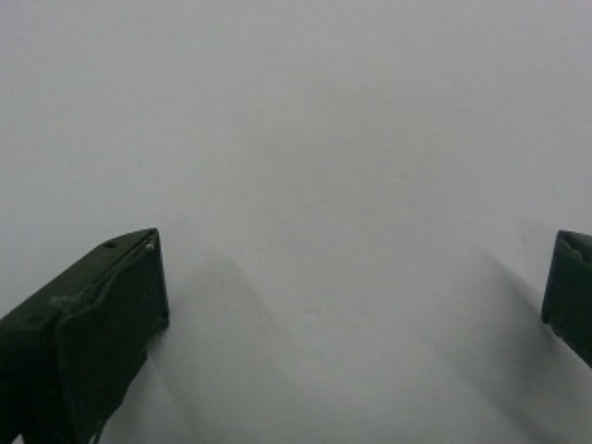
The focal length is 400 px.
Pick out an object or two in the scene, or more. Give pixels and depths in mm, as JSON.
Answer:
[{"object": "bare mat", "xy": [326, 111], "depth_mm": 130}]

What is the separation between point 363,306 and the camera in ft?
0.327

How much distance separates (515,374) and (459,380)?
1.4 cm

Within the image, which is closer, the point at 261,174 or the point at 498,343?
the point at 498,343

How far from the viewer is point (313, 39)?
147mm

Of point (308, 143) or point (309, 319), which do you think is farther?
point (308, 143)

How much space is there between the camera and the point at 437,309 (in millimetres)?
99

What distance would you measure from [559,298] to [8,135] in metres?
0.156

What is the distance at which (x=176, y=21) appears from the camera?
152 mm

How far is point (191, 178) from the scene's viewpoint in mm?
119

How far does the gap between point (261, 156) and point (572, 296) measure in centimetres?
8.7

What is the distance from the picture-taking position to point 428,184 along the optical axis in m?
0.116

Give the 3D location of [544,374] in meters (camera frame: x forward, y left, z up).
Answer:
(0.091, -0.059, -0.036)

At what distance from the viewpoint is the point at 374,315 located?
99 millimetres

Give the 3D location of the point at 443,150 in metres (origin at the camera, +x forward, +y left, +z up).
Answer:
(0.122, -0.046, 0.022)

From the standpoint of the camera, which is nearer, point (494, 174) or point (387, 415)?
point (387, 415)

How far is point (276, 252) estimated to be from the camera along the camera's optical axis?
0.352ft

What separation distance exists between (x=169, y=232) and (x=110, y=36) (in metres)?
0.086
